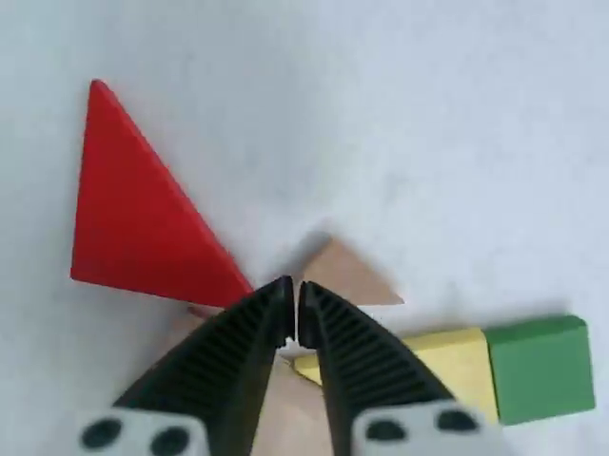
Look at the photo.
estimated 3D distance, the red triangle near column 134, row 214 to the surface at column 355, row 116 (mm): 82
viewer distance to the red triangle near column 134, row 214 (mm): 147
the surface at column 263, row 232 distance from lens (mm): 153
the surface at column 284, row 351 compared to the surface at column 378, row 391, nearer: surface at column 378, row 391
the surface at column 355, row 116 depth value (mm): 146
